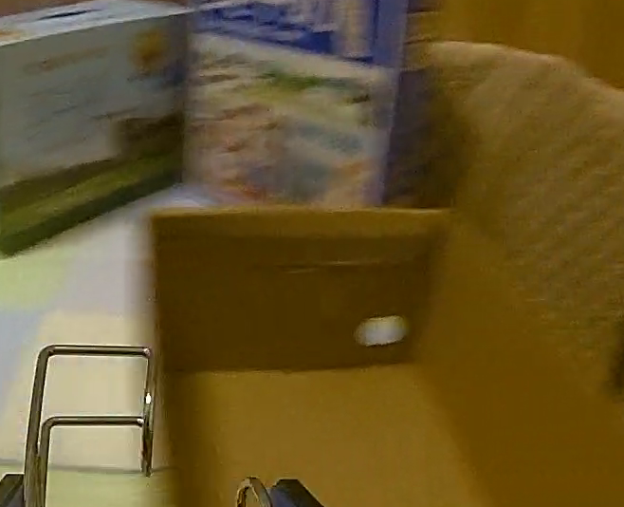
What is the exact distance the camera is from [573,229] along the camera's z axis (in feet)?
2.704

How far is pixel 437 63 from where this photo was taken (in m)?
0.746

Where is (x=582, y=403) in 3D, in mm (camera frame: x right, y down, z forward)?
(138, 70, 331)

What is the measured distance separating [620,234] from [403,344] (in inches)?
17.60

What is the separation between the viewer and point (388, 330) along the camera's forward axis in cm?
52.8

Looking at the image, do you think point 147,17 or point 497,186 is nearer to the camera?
point 147,17

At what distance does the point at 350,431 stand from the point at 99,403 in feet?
0.568

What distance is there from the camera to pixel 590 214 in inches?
32.27

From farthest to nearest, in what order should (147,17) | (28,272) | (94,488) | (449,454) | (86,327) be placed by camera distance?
(147,17), (28,272), (86,327), (449,454), (94,488)

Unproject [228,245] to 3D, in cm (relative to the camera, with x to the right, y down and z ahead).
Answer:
(-5.4, -0.5, 45.8)

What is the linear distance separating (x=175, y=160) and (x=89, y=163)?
13.9 cm

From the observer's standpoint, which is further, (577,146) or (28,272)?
(577,146)

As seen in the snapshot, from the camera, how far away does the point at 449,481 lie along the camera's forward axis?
439mm

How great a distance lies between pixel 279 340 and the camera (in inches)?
19.79

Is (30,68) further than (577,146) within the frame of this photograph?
No

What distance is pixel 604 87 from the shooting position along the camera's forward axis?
2.580 ft

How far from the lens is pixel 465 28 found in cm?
76.9

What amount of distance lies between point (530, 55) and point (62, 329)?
0.586m

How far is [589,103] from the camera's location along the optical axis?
777 mm

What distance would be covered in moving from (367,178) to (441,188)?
0.153 m

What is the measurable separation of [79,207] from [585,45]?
0.619m

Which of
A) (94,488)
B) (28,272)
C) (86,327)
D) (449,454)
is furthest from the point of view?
(28,272)

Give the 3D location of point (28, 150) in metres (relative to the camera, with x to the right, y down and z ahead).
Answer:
(-0.250, -0.097, 0.599)
